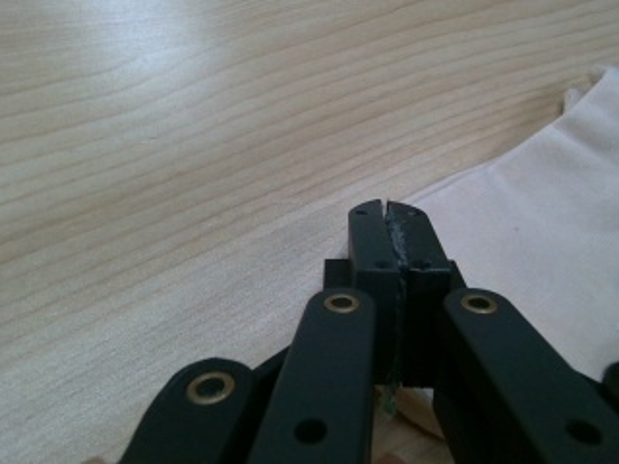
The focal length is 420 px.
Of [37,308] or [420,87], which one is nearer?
[37,308]

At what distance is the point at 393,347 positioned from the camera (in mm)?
77

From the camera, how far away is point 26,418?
8.3 cm

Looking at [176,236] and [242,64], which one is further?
[242,64]

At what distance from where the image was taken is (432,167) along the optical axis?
0.133 m

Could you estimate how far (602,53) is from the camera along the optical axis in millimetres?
187

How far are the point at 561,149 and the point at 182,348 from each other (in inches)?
5.20

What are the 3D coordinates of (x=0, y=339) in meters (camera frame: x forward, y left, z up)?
(0.090, 0.063, -0.022)

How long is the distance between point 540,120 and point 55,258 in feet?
0.538

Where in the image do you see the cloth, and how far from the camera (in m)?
(612, 232), 0.117 m

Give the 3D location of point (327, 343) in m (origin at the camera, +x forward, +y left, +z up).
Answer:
(0.062, -0.003, -0.016)

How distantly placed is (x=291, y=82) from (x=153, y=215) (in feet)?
0.219

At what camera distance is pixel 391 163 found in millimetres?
131

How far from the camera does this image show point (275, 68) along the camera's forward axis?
146 millimetres

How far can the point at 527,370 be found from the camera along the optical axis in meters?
0.053

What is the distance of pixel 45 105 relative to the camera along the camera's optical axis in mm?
124

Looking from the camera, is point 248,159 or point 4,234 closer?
point 4,234

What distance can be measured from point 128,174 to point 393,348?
0.273 feet
